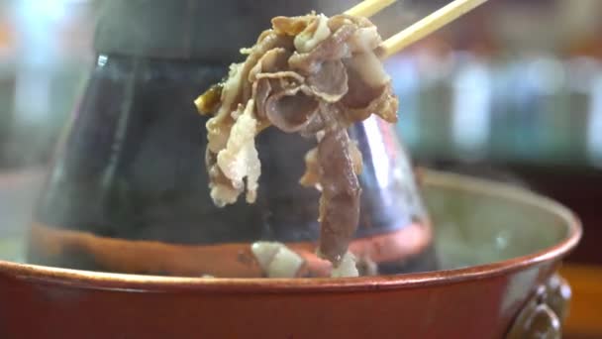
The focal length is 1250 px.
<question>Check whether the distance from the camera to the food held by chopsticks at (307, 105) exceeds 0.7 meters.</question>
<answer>Nope.</answer>
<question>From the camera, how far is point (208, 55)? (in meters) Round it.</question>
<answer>0.65 meters.</answer>
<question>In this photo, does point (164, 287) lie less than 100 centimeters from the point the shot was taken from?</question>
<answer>Yep.</answer>
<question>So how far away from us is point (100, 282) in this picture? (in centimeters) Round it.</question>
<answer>53 centimeters.</answer>
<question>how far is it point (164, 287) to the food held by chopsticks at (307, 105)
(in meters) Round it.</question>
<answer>0.10 meters.</answer>
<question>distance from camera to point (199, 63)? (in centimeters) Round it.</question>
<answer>65 centimeters.</answer>
